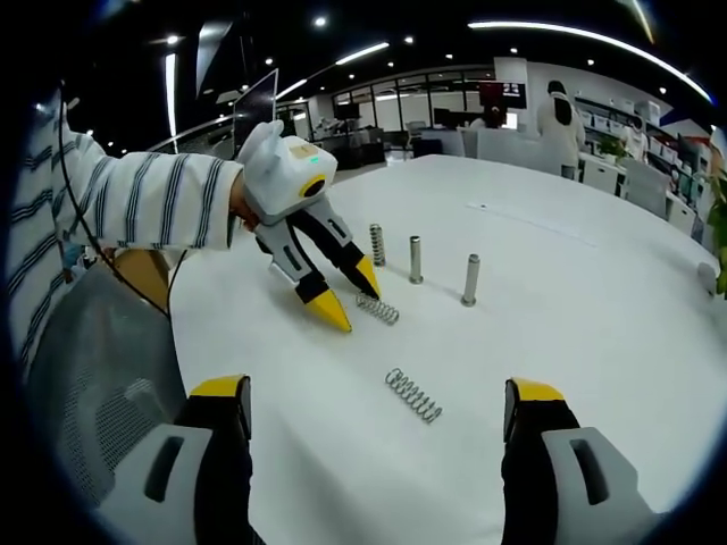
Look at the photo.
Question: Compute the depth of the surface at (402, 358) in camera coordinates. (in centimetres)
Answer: The camera is 20.6 cm from the surface at (402, 358).

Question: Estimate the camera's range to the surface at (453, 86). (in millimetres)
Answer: Depth: 3925 mm.

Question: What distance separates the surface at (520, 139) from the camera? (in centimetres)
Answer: That's 88.1 cm.

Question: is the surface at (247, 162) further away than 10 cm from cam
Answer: Yes.

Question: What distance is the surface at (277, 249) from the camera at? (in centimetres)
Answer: Maybe 20.6 cm.

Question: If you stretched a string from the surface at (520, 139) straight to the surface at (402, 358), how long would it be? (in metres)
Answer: They're about 1.237 m apart.

